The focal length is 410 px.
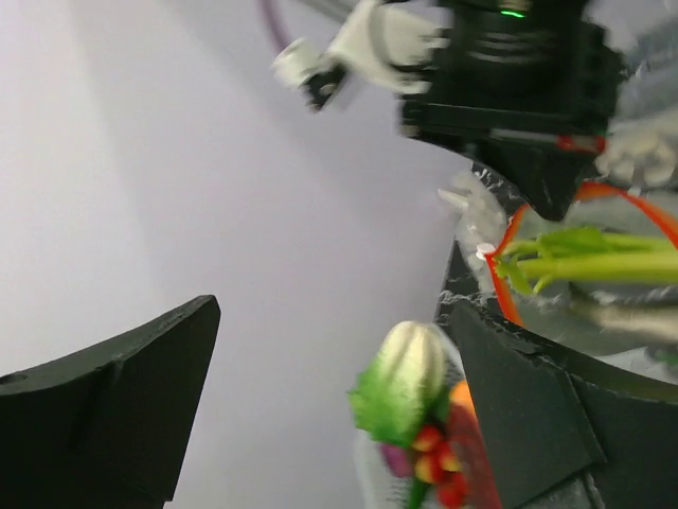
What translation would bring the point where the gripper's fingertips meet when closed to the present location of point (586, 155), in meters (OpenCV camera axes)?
(0.116, -0.067, 0.041)

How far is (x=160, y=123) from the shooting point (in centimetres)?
63.4

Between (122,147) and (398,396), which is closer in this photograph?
(398,396)

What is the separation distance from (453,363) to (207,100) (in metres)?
0.555

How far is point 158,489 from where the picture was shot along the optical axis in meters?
0.105

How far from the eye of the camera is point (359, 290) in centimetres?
75.2

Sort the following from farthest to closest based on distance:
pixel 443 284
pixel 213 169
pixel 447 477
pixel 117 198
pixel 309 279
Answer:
pixel 443 284 > pixel 309 279 > pixel 213 169 > pixel 117 198 > pixel 447 477

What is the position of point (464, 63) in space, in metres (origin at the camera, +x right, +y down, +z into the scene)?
(0.056, -0.089, 0.186)

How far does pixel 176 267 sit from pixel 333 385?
327mm

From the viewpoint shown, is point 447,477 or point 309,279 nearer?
point 447,477

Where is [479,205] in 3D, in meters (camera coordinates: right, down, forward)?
(0.228, -0.087, 0.678)

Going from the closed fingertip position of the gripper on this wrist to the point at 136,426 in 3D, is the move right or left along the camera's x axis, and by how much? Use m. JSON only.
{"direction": "left", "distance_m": 0.045}

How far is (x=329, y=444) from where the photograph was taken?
706 mm

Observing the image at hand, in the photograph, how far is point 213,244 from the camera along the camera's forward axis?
656 mm

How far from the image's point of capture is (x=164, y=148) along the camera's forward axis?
63.4 centimetres

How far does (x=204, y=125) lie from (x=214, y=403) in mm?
440

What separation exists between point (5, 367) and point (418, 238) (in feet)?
2.226

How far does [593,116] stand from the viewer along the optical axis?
0.180 metres

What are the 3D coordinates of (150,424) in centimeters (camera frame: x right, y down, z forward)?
(-4.6, 4.1, 10.0)

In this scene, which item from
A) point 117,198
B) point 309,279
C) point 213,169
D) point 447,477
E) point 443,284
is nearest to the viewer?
point 447,477

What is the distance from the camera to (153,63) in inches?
24.98

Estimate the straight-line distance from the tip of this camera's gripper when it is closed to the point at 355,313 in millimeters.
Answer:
603

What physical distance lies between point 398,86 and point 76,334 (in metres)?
0.569

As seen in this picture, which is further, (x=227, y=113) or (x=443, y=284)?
(x=443, y=284)

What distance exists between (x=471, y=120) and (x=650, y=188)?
0.398 m

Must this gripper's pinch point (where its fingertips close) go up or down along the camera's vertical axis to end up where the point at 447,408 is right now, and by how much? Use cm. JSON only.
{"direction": "down", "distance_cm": 18.0}

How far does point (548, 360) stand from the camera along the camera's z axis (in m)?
0.091
